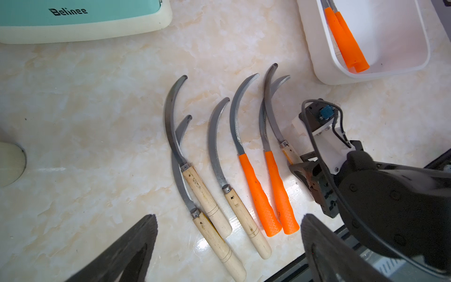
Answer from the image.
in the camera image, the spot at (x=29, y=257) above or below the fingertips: below
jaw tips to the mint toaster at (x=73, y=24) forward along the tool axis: 0.228 meters
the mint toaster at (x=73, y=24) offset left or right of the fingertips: left: 0.239 meters
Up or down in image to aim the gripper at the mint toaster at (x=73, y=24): up
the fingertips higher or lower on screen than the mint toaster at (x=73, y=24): lower
